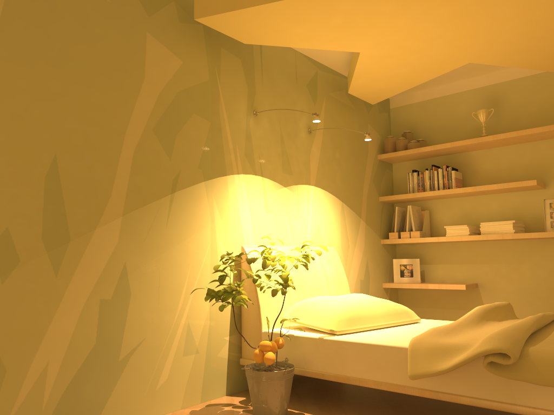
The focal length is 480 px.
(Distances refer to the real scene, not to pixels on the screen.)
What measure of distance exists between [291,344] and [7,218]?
155cm

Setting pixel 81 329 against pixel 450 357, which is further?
pixel 81 329

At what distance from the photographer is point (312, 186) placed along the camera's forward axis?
3.69 metres

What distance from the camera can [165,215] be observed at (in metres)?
2.63

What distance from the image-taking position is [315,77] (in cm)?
386

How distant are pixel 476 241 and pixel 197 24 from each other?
288cm

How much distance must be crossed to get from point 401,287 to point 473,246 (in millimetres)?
712

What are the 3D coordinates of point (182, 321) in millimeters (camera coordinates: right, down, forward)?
(-522, 632, 2651)

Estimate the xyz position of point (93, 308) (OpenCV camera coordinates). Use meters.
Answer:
(-0.87, 0.48, 2.26)

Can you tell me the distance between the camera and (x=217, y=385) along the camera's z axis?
2802 mm

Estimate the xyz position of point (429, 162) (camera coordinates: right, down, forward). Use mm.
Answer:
(1433, -420, 4513)

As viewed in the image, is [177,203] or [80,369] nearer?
[80,369]

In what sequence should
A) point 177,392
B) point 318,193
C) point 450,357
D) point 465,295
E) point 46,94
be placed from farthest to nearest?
point 465,295 → point 318,193 → point 177,392 → point 46,94 → point 450,357

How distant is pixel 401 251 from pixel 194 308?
2.54 m

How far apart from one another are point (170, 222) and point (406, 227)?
254 centimetres

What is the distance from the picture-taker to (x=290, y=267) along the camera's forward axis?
3206 mm

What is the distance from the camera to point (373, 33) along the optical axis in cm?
290

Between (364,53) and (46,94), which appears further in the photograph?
(364,53)

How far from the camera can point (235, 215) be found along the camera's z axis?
3.03 meters

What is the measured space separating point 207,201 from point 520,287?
8.93 ft

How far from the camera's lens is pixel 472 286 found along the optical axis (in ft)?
13.2

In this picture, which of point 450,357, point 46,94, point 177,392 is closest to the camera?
point 450,357

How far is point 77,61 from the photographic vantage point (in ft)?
7.58
